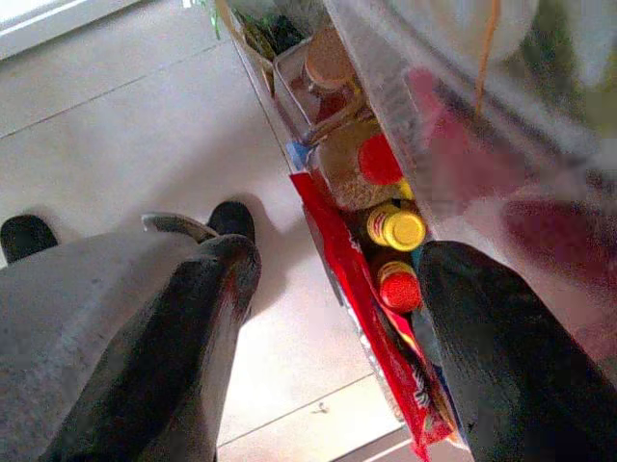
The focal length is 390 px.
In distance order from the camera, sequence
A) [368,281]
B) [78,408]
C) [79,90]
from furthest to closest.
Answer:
[79,90] → [368,281] → [78,408]

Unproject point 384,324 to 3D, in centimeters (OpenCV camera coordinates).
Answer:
(8.6, 11.0, 42.9)

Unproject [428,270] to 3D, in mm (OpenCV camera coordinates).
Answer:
(31, 12, 98)

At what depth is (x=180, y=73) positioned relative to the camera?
1.955 ft

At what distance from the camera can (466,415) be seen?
78mm

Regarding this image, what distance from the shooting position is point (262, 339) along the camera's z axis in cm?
65.4

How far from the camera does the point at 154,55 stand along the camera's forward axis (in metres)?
0.591

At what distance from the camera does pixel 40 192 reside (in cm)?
59.5

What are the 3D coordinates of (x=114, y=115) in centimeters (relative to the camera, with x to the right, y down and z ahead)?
(-29.1, -16.6, 59.4)

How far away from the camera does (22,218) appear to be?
591 mm

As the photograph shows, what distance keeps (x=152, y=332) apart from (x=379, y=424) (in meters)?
0.740

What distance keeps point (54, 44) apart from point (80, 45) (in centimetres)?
3.7

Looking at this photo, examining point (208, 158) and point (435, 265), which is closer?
point (435, 265)

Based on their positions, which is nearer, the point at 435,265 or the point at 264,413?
the point at 435,265

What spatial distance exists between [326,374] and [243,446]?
0.632 ft

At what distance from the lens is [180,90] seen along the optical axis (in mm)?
598

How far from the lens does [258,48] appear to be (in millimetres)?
363

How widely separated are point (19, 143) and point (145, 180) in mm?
188

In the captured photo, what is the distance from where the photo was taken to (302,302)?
2.137ft

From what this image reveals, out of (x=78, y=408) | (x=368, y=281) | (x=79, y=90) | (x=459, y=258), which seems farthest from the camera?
(x=79, y=90)

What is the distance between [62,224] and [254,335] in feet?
1.134

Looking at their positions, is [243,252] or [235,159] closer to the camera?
[243,252]

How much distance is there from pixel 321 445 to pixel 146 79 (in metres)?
0.678
